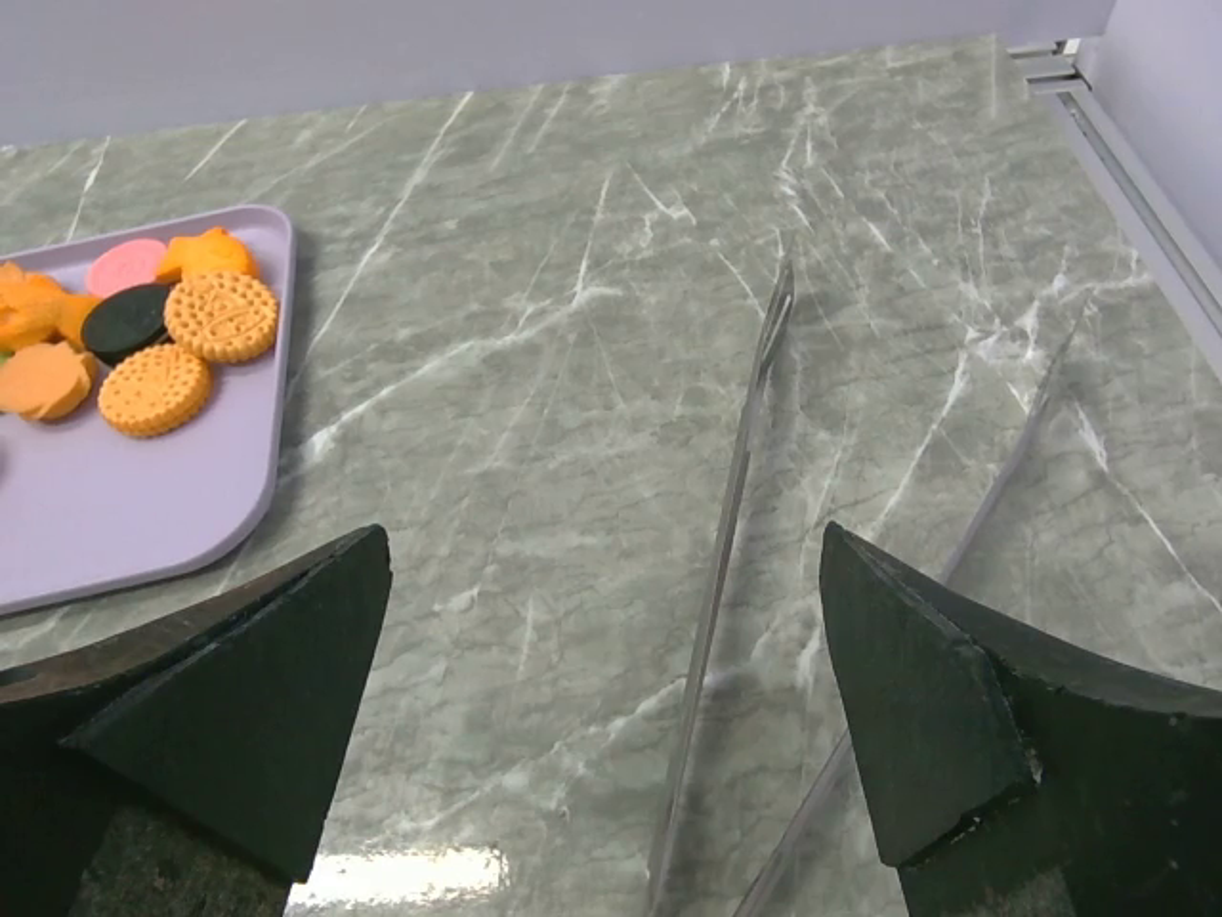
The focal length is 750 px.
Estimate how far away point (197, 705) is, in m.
0.09
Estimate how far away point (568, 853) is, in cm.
22.0
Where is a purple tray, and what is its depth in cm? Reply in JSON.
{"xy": [104, 511], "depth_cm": 30.6}
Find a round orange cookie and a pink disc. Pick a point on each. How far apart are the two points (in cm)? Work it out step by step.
Round orange cookie: pixel (222, 314), depth ≈ 34.2 cm
Pink disc: pixel (128, 266), depth ≈ 38.4 cm
Difference across the image ≈ 7.9 cm
Depth difference = 38.4 - 34.2 = 4.2 cm
Distance = √(difference across the image² + depth difference²) = √(7.9² + 4.2²) = 8.9 cm
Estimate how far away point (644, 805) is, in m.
0.23
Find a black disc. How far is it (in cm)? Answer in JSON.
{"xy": [125, 323], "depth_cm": 35.4}
